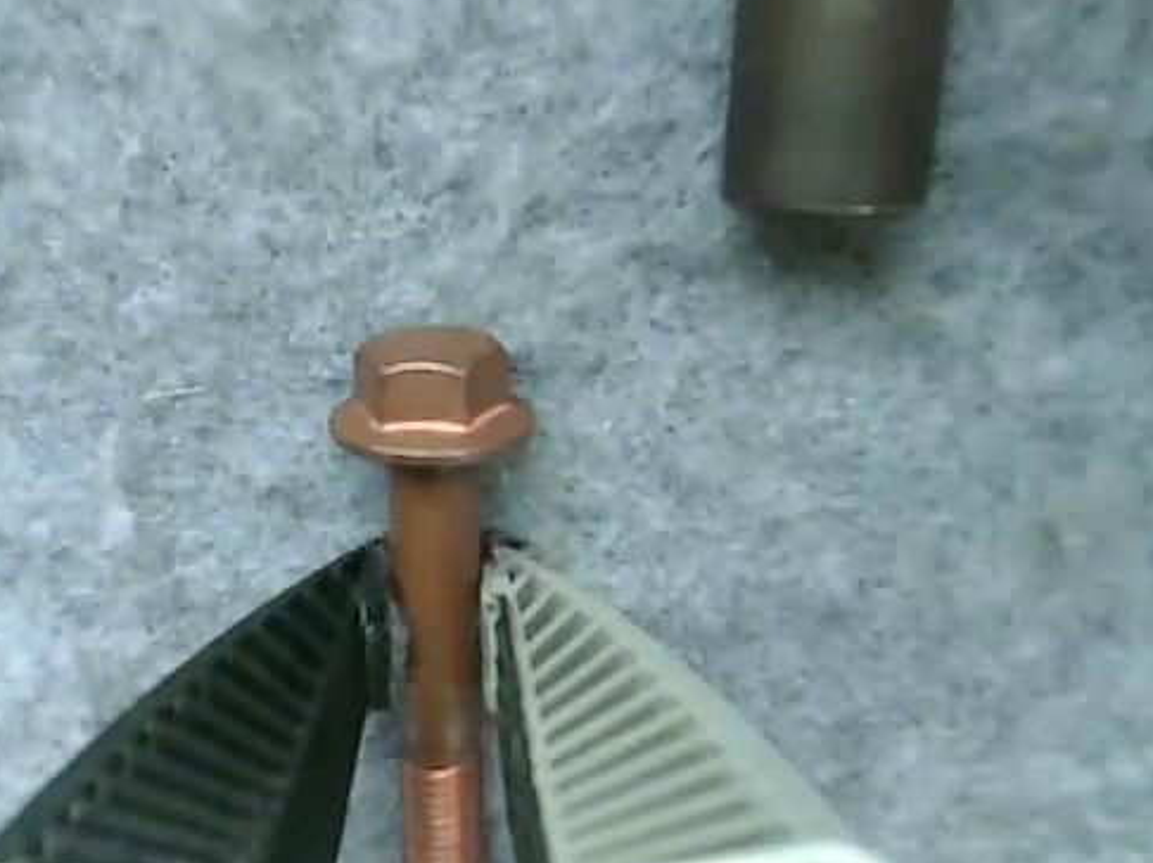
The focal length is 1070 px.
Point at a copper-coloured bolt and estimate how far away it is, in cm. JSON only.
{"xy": [432, 418], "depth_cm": 10.0}
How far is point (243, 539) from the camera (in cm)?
11.8
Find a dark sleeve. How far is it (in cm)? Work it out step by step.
Pixel: (845, 27)
Endpoints: (733, 19), (948, 37)
Apparent span = sqrt((948 - 733)^2 + (37 - 19)^2) = 216 px
Physical span ≈ 1.7 cm
Distance = focal length * physical span / apparent span = 1070 * 1.7 / 216 = 8.4 cm
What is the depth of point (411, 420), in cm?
10.0
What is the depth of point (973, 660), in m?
0.111
